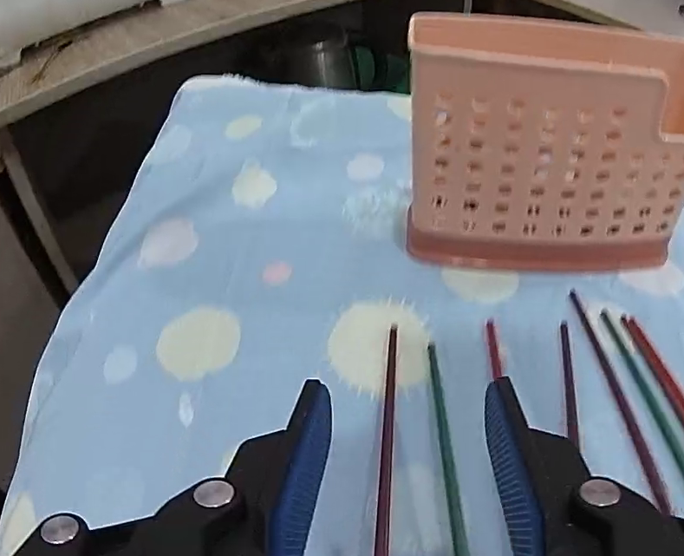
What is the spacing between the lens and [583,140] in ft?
0.863

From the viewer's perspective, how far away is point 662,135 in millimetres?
253

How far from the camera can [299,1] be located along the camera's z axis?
586 mm

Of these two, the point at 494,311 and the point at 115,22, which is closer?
the point at 494,311

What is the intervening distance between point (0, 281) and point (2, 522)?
0.470 metres

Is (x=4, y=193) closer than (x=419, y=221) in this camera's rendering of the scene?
No

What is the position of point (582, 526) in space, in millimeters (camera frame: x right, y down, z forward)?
(35, 38, 68)

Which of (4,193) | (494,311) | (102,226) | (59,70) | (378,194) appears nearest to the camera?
(494,311)

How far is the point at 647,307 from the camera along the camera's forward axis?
0.989ft

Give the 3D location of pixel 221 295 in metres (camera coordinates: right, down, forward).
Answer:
(-0.077, 0.011, 0.335)

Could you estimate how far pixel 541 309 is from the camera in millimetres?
311

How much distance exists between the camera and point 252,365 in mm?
297

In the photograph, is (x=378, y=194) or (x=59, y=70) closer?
(x=378, y=194)

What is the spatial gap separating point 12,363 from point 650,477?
0.789 meters

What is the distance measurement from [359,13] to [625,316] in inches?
29.48

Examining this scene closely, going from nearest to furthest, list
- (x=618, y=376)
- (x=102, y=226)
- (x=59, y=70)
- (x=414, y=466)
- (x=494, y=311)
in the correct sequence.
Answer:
(x=414, y=466) → (x=618, y=376) → (x=494, y=311) → (x=59, y=70) → (x=102, y=226)

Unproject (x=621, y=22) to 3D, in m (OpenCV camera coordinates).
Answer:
(0.387, -0.363, 0.617)

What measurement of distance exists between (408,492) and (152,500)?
0.420 ft

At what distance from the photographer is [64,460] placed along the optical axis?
257mm

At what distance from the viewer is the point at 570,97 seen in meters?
0.245

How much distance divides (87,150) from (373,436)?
74.4 cm

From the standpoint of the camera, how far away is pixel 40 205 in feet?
1.933

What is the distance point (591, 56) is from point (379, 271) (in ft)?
0.638
